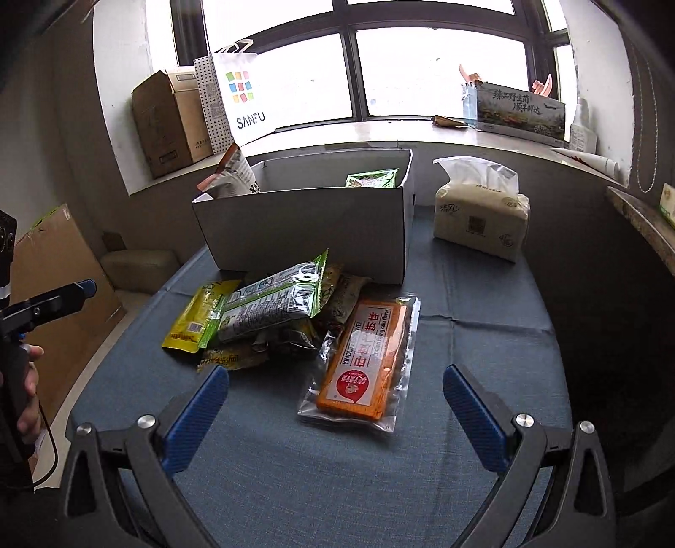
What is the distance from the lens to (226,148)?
75.9 cm

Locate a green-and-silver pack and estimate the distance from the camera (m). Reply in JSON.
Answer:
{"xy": [274, 304], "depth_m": 0.216}

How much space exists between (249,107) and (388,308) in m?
0.958

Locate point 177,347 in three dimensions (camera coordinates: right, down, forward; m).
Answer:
(-0.183, 0.065, 0.261)

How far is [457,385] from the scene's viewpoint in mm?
90

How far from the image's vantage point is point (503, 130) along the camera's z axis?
0.508 m

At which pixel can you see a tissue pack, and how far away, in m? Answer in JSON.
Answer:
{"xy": [481, 211], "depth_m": 0.291}

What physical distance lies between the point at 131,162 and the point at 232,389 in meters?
0.959

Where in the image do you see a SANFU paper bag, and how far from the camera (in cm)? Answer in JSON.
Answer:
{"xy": [236, 97], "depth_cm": 69.1}

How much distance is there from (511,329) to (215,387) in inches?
10.48

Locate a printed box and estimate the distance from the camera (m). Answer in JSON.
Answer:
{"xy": [519, 110], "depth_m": 0.444}

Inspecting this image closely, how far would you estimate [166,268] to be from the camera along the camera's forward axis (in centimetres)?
76.7

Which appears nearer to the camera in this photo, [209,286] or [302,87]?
[209,286]

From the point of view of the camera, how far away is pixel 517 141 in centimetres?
44.5

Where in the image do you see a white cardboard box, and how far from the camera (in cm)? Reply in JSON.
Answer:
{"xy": [312, 236], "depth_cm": 29.2}

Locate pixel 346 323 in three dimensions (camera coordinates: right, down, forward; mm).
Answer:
(14, 31, 257)

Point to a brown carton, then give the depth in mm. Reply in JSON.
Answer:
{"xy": [169, 122], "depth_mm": 602}

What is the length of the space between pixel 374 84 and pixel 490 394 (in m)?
1.068

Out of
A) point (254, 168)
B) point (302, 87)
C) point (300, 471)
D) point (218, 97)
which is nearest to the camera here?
point (300, 471)

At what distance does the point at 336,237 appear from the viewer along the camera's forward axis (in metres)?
0.282

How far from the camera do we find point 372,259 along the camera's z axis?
0.287m

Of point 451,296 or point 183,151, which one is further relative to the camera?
point 183,151

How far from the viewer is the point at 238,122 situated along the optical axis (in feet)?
2.397
